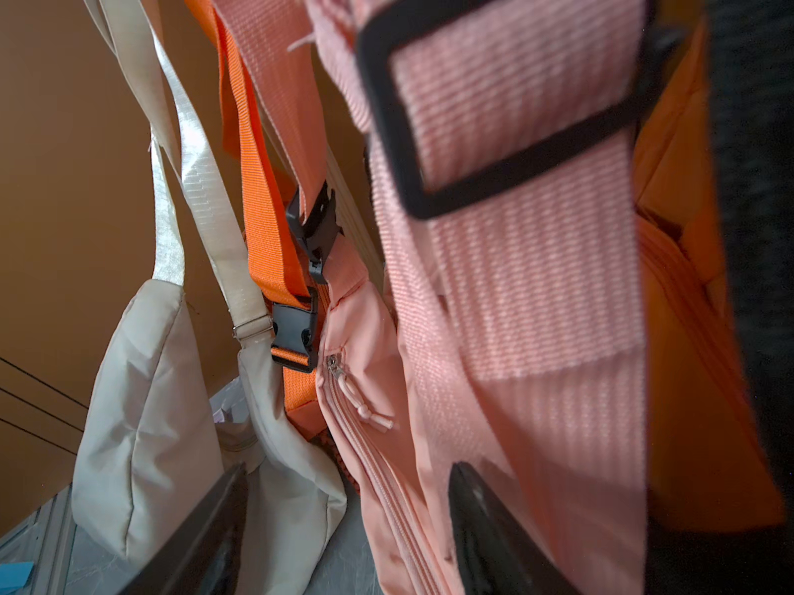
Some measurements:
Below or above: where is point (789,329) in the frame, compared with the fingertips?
above
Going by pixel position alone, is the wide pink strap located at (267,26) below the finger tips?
no
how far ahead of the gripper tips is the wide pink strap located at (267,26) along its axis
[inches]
3.5 inches
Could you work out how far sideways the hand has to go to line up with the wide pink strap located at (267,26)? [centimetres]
3.1 centimetres left
